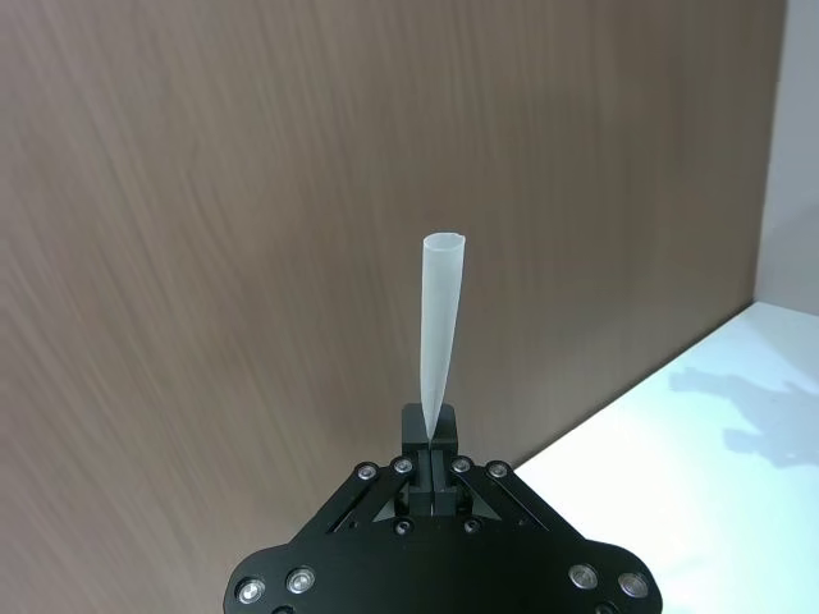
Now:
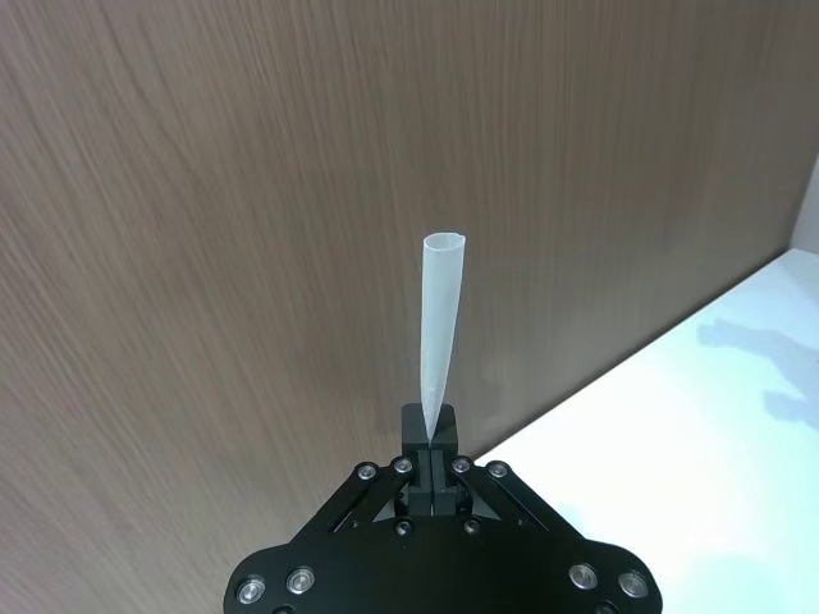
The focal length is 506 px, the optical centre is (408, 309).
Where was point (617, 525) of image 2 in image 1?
hidden
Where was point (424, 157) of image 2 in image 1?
[409, 253]
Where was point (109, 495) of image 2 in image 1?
[179, 515]
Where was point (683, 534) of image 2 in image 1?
[650, 551]
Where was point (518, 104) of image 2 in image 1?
[480, 208]
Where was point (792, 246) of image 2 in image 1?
[756, 299]
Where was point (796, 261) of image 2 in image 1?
[760, 313]
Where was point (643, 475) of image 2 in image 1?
[617, 503]
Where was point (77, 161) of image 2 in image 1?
[174, 274]
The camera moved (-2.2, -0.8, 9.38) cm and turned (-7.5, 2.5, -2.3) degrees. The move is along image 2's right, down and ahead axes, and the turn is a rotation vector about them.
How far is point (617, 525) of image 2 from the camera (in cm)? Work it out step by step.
Match in image 1: hidden, so can't triangulate
Estimated depth: about 37.7 cm
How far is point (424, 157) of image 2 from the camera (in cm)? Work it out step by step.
Match in image 1: (409, 253)
Lens distortion: small
Without the rotation = (409, 253) rotated by (7.5, -2.5, 2.3) degrees = (390, 184)
Shift in x = 390 - 424 = -34 px
Pixels from centre = 390 - 408 = -18 px
Depth = (focal length * move right - pixels from centre * move ahead) / shift = (506 * (-2.2) - (-18) * 9.38) / (-34) = (-1113.2 - (-168.84)) / (-34) = -944.36 / (-34) = 27.8 cm
